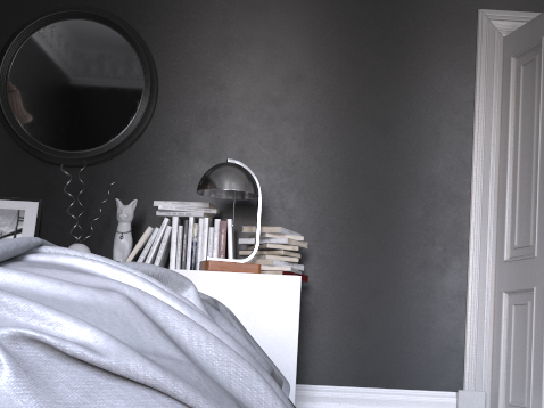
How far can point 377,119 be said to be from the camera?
5.80m

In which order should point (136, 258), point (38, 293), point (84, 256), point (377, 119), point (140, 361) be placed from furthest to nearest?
point (377, 119) → point (136, 258) → point (84, 256) → point (38, 293) → point (140, 361)

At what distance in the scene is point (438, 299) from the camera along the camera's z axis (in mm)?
5639

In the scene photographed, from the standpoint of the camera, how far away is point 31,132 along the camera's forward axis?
5.81 metres

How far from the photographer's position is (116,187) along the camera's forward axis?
579cm

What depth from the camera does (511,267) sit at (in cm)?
545

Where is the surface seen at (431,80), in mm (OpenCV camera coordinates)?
(923, -710, 5823)

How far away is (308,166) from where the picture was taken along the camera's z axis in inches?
227

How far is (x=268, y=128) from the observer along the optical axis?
19.1 ft

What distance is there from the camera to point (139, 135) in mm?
5792

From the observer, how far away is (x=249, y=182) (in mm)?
5115

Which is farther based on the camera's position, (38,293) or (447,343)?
(447,343)

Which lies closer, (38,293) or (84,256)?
(38,293)

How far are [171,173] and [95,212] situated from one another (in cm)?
48

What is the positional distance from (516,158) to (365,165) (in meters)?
0.84

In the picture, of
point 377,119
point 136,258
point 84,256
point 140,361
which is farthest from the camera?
point 377,119

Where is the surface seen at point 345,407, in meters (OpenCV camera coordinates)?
(0.41, 1.13, 5.54)

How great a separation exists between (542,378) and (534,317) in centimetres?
33

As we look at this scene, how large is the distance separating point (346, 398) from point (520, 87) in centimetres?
198

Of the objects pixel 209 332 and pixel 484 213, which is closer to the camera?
pixel 209 332

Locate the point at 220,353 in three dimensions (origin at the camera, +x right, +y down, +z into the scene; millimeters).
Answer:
(-99, 289, 1941)

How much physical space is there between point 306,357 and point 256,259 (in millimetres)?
702

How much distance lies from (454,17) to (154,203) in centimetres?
204
